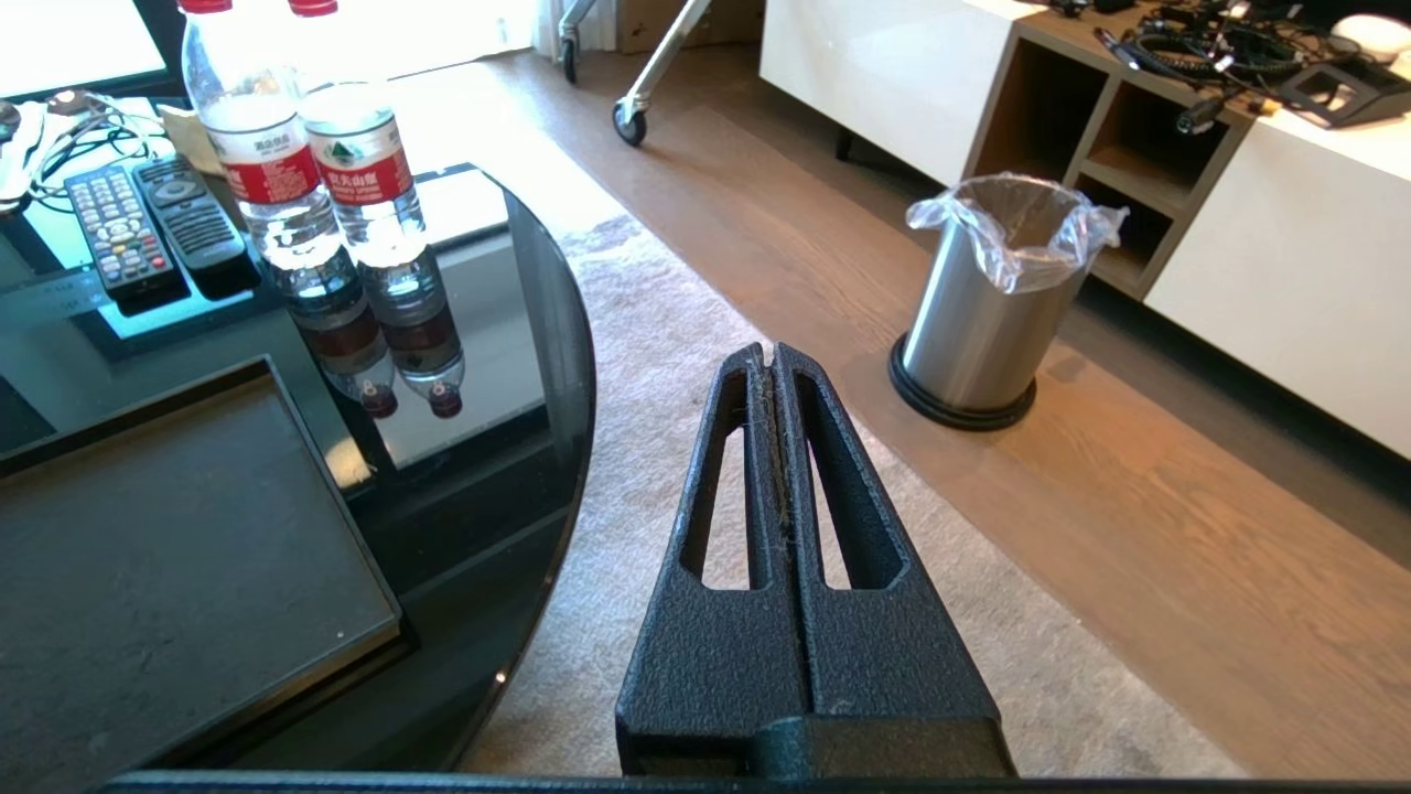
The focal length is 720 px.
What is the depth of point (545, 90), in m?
1.784
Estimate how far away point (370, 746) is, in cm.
33.7
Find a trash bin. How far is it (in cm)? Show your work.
Location: (962, 334)
Edge pixels: (941, 422), (1030, 178)
Size in pixels = √((1030 - 941)² + (422 - 178)²) = 260 px
Real size ≈ 36.5 cm
Distance from the camera = focal length × real size / size in pixels = 720 × 36.5 / 260 = 101.1 cm
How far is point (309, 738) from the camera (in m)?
0.338
